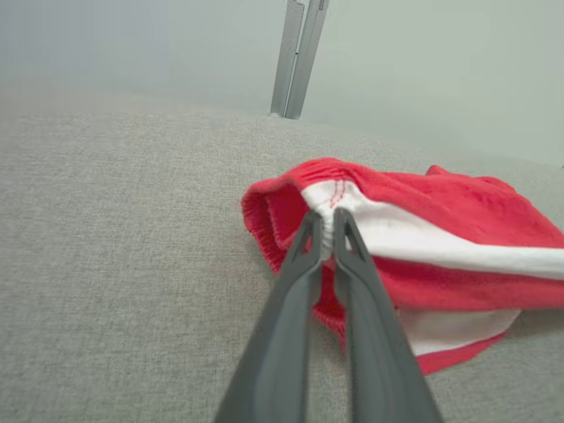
[request] Give me the depth of the spot at column 376, row 328. Measure in cm. Leave out the unit.
[reply] 6.1
[request] If I'm looking through this camera, how far away is the spot at column 537, row 342? Measure in cm. Leave out the unit.
[reply] 17.5
[request] how far is the spot at column 93, row 57 from the spot at column 537, row 342 in real life
Measure in cm. Leave out the unit.
[reply] 77.7
[request] How far does the spot at column 483, row 17 lie from the point of view of this shot? Measure in cm. Leave out the unit.
[reply] 54.8
[request] What's the camera's distance to the spot at column 97, row 311? Measure in cm. Leave out the unit.
[reply] 15.1
[request] What distance is the spot at column 466, row 261 from the camera at? Measure in cm. Leave out the unit.
[reply] 11.3
[request] How far does the camera sit from the spot at column 221, row 90? Measure in cm. Leave out the unit.
[reply] 63.4
